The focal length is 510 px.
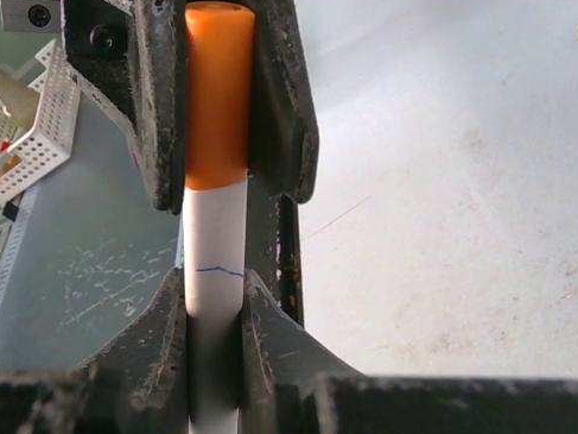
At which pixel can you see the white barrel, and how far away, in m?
(214, 238), 0.097 m

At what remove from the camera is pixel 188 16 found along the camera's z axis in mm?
75

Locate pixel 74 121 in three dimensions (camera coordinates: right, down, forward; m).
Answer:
(-0.386, -0.171, 0.874)

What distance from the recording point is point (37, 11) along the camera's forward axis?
13.5cm

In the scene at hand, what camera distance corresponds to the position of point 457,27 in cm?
53.1

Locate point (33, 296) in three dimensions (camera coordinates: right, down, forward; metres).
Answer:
(-0.350, 0.110, 0.660)

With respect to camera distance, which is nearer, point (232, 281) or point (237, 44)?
point (237, 44)

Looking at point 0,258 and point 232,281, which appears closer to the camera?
point 232,281

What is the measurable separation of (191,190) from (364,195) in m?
0.40

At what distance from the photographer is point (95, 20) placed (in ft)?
0.41

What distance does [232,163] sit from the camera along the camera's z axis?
8.7 centimetres

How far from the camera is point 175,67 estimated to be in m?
0.07

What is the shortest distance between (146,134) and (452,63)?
481 mm

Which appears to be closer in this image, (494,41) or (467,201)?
(467,201)

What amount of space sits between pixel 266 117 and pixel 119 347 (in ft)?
0.15

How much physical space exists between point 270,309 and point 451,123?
40.6 cm

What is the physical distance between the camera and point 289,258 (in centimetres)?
48.7

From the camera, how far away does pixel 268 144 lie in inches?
3.18
